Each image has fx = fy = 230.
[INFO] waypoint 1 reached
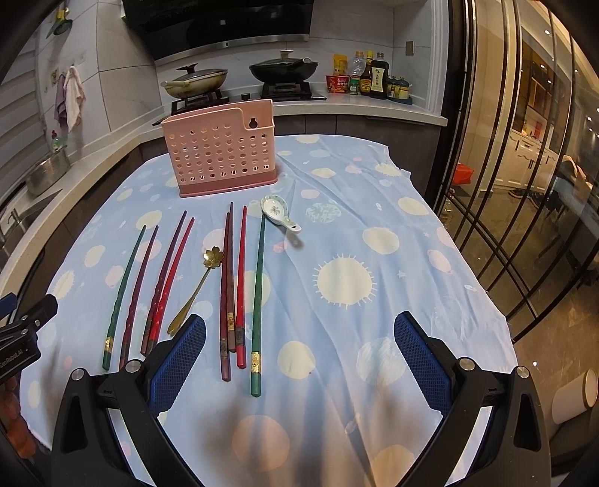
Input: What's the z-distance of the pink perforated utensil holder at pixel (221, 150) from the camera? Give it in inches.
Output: roughly 13.1 in
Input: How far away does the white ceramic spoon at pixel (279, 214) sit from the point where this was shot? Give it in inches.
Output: roughly 12.8 in
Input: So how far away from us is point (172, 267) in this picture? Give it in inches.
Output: roughly 10.1 in
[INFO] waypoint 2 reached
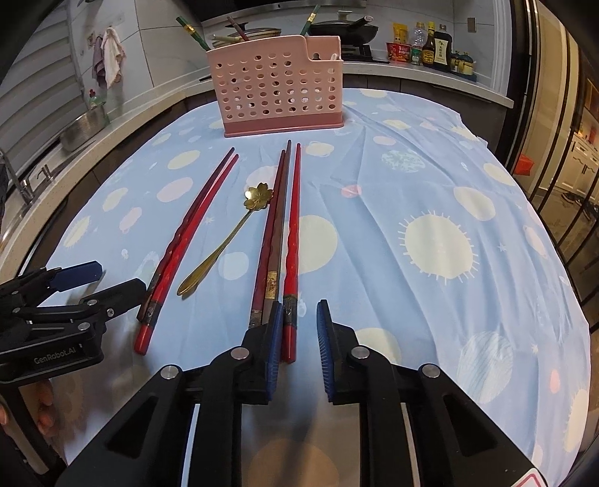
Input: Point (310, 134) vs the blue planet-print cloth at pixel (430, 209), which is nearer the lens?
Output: the blue planet-print cloth at pixel (430, 209)
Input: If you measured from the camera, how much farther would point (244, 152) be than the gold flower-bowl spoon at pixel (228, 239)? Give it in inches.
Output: roughly 3.7 in
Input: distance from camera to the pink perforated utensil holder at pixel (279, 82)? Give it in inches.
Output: roughly 9.8 in
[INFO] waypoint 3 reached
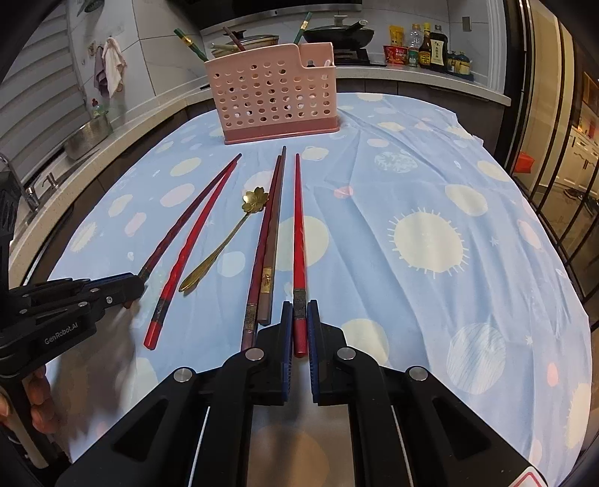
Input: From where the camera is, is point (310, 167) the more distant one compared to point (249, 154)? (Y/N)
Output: N
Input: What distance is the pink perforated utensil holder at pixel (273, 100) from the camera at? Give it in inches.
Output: roughly 11.0 in
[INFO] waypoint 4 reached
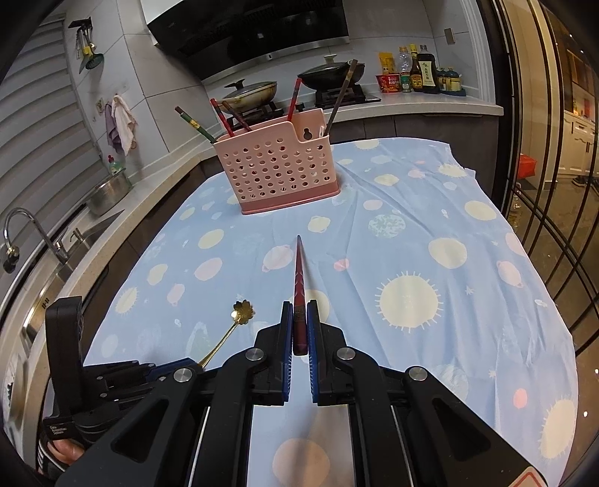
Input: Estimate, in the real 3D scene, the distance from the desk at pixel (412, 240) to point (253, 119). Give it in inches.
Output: roughly 39.7 in
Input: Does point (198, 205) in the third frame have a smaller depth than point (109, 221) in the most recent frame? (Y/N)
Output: Y
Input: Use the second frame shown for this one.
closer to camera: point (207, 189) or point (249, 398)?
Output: point (249, 398)
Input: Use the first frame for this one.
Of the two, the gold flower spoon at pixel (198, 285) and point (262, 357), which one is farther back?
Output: the gold flower spoon at pixel (198, 285)
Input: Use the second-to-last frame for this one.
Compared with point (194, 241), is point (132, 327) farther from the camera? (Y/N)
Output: N
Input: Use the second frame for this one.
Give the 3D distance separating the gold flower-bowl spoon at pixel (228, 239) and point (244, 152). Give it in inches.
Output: roughly 5.9 in
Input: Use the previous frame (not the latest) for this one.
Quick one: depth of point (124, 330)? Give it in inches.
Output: roughly 5.4 in
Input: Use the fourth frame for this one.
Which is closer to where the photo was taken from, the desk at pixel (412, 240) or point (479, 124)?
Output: the desk at pixel (412, 240)
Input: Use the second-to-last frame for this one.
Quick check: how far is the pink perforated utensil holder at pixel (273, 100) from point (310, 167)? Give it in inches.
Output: roughly 5.4 in
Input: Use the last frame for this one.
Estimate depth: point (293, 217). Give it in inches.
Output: roughly 14.5 in
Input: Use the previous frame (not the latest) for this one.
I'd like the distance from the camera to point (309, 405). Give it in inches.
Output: roughly 4.0 in
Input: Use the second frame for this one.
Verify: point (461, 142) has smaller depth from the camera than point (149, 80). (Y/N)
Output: Y
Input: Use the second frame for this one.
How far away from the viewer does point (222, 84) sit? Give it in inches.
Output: roughly 9.8 in
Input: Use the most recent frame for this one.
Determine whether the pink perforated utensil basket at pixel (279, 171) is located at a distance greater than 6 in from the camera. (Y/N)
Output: Y
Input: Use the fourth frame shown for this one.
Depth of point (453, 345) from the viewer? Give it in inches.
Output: roughly 6.3 in
